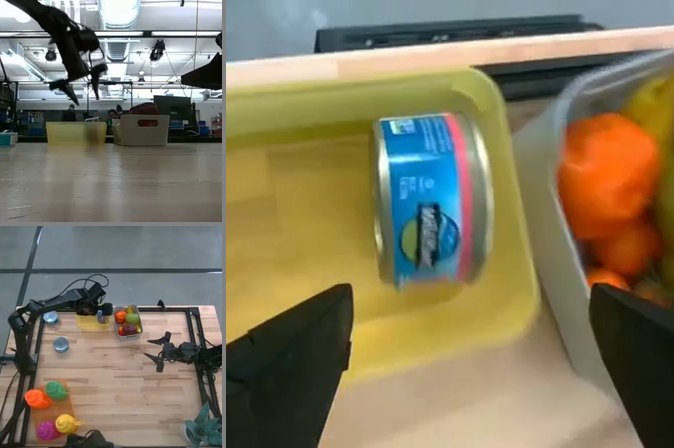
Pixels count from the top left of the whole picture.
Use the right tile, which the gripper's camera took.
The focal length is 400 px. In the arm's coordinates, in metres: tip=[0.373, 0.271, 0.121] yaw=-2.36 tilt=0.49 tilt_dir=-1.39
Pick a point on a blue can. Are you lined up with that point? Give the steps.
Blue can: at (432, 200)
Where the gripper would land: (420, 280)
Gap right in the picture ≈ 0.001 m
Gap up in the picture ≈ 0.032 m
Picture right, in the arm's axes = (cos(yaw), sin(yaw)) = (cos(-2.36), sin(-2.36)) = (-0.710, -0.704)
Picture up, in the arm's axes = (-sin(yaw), cos(yaw)) = (0.704, -0.710)
Move = gap right × picture right + gap up × picture up = 0.001 × (-0.710, -0.704) + 0.032 × (0.704, -0.710) = (0.022, -0.023) m
New position = tip + move = (0.373, 0.271) + (0.022, -0.023) = (0.395, 0.248) m
Distance to move = √(0.022² + (-0.023)²) = 0.032 m
Lined up (within 0.02 m)? 0.032 ≥ 0.02, so no
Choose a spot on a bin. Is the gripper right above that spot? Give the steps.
Bin: at (552, 236)
Where the gripper would land: (420, 280)
Gap right in the picture ≈ 0.082 m
Gap up in the picture ≈ 0.020 m
Picture right, in the arm's axes = (cos(yaw), sin(yaw)) = (cos(-2.36), sin(-2.36)) = (-0.710, -0.704)
Picture up, in the arm's axes = (-sin(yaw), cos(yaw)) = (0.704, -0.710)
Move = gap right × picture right + gap up × picture up = 0.082 × (-0.710, -0.704) + 0.020 × (0.704, -0.710) = (-0.044, -0.072) m
New position = tip + move = (0.373, 0.271) + (-0.044, -0.072) = (0.329, 0.199) m
Distance to move = √((-0.044)² + (-0.072)²) = 0.084 m
Lined up (within 0.02 m)? 0.084 ≥ 0.02, so no
